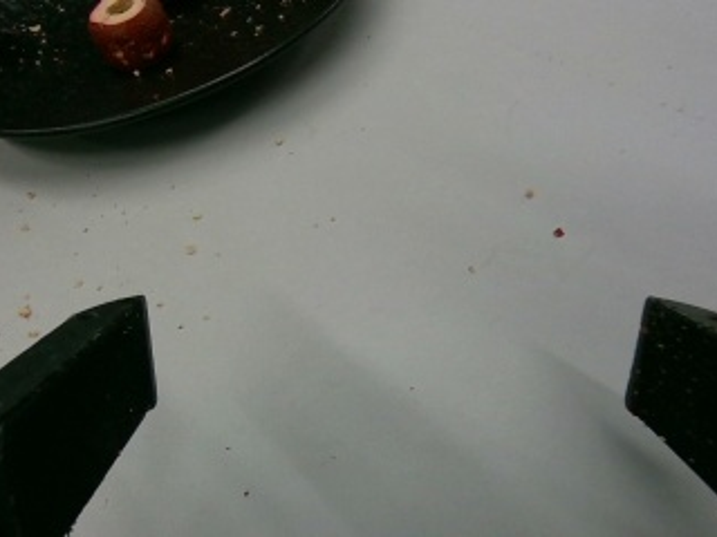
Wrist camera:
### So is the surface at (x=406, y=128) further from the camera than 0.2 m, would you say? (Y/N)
N

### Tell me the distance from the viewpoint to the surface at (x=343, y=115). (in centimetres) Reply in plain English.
The distance between the lens and the surface at (x=343, y=115) is 17 cm.

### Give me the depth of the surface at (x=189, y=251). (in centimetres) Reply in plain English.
Relative to the camera, the surface at (x=189, y=251) sits at a depth of 15 cm.

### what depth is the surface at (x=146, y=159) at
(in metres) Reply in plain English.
In this image, the depth of the surface at (x=146, y=159) is roughly 0.17 m.

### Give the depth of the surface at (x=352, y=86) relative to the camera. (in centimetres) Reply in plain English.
The distance from the camera to the surface at (x=352, y=86) is 18 cm.

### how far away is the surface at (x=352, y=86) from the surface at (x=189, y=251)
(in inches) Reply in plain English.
Measured in 3D, the distance from the surface at (x=189, y=251) to the surface at (x=352, y=86) is 3 in.

